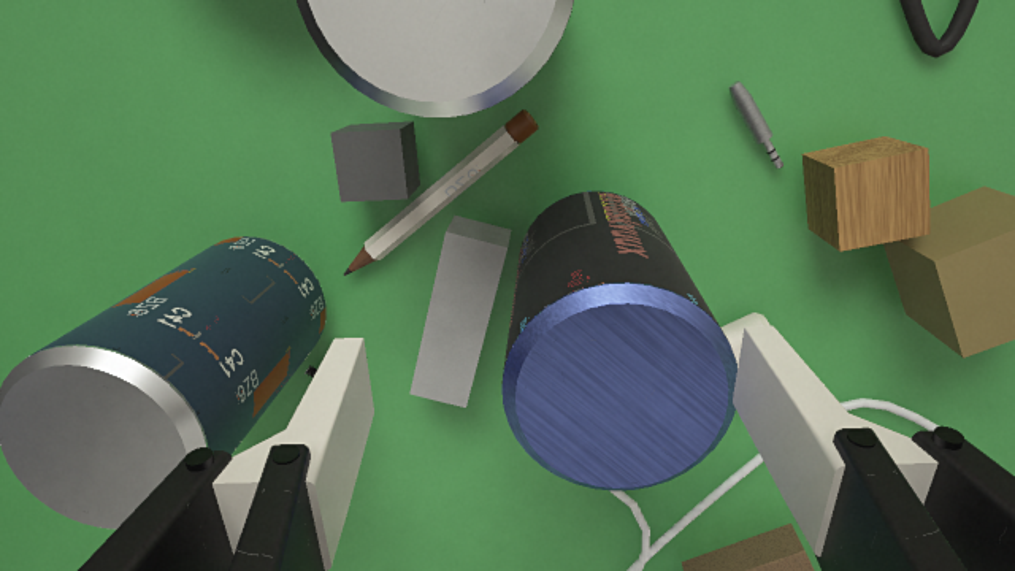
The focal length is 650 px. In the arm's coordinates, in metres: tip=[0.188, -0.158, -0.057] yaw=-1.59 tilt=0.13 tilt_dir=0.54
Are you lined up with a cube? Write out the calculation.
Cube: at (376, 160)
Spot straight below the gripper: (553, 339)
Error right in the picture: about -0.069 m
Error up in the picture: about 0.033 m
Picture right, in the arm's axes = (cos(yaw), sin(yaw)) = (cos(-1.59), sin(-1.59)) = (-0.019, -1.000)
Picture up, in the arm's axes = (-sin(yaw), cos(yaw)) = (1.000, -0.019)
Move = error right * picture right + error up * picture up = -0.069 * (-0.019, -1.000) + 0.033 * (1.000, -0.019) = (0.034, 0.068) m
Target = tip + move = (0.188, -0.158) + (0.034, 0.068) = (0.222, -0.090) m
Distance to move = sqrt(0.034^2 + 0.068^2) = 0.076 m
Lined up (within 0.02 m)? 0.076 >= 0.02, so no
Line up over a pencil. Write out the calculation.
Pencil: at (446, 189)
Spot straight below the gripper: (553, 339)
Error right in the picture: about -0.044 m
Error up in the picture: about 0.017 m
Picture right, in the arm's axes = (cos(yaw), sin(yaw)) = (cos(-1.59), sin(-1.59)) = (-0.019, -1.000)
Picture up, in the arm's axes = (-sin(yaw), cos(yaw)) = (1.000, -0.019)
Move = error right * picture right + error up * picture up = -0.044 * (-0.019, -1.000) + 0.017 * (1.000, -0.019) = (0.018, 0.044) m
Target = tip + move = (0.188, -0.158) + (0.018, 0.044) = (0.206, -0.114) m
Distance to move = sqrt(0.018^2 + 0.044^2) = 0.048 m
Lined up to begin with (within 0.02 m)? 0.048 >= 0.02, so no
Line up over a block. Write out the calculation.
Block: at (459, 310)
Spot straight below the gripper: (553, 339)
Error right in the picture: about -0.038 m
Error up in the picture: about -0.031 m (as if seen from straight overhead; perspective puts the point's pixel above the landing spot)
Picture right, in the arm's axes = (cos(yaw), sin(yaw)) = (cos(-1.59), sin(-1.59)) = (-0.019, -1.000)
Picture up, in the arm's axes = (-sin(yaw), cos(yaw)) = (1.000, -0.019)
Move = error right * picture right + error up * picture up = -0.038 * (-0.019, -1.000) + (-0.031) * (1.000, -0.019) = (-0.030, 0.039) m
Target = tip + move = (0.188, -0.158) + (-0.030, 0.039) = (0.158, -0.119) m
Distance to move = sqrt((-0.030)^2 + 0.039^2) = 0.049 m
Lined up to begin with (within 0.02 m)? 0.049 >= 0.02, so no
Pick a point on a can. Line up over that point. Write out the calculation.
Can: at (612, 349)
Spot straight below the gripper: (553, 339)
Error right in the picture: about 0.016 m
Error up in the picture: about -0.003 m
Picture right, in the arm's axes = (cos(yaw), sin(yaw)) = (cos(-1.59), sin(-1.59)) = (-0.019, -1.000)
Picture up, in the arm's axes = (-sin(yaw), cos(yaw)) = (1.000, -0.019)
Move = error right * picture right + error up * picture up = 0.016 * (-0.019, -1.000) + (-0.003) * (1.000, -0.019) = (-0.003, -0.016) m
Target = tip + move = (0.188, -0.158) + (-0.003, -0.016) = (0.185, -0.174) m
Distance to move = sqrt((-0.003)^2 + (-0.016)^2) = 0.016 m
Lined up to begin with (within 0.02 m)? 0.016 < 0.02, so yes
